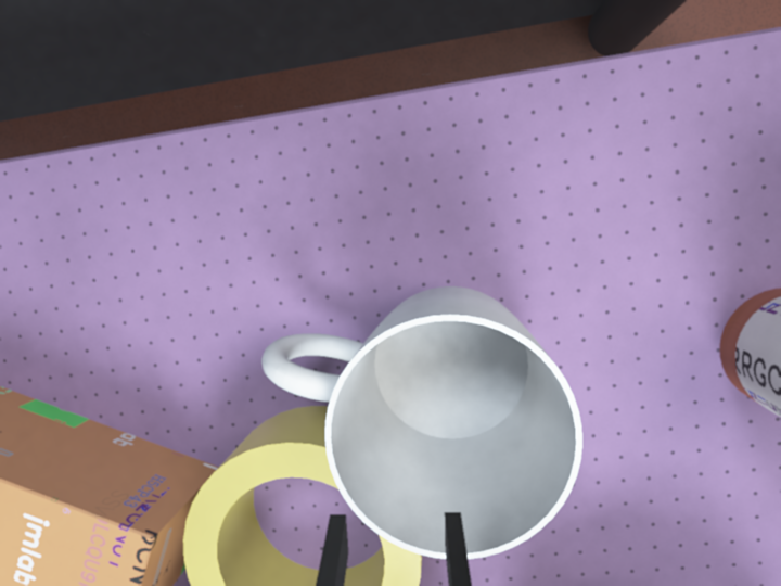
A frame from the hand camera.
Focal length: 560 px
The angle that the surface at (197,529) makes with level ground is 0 deg.
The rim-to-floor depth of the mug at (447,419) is 3.7 inches.
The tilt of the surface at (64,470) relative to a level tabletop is 90 deg.
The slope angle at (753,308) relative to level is 90 deg.
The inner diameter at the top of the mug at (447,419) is 3.2 inches.
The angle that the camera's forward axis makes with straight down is 10 deg.
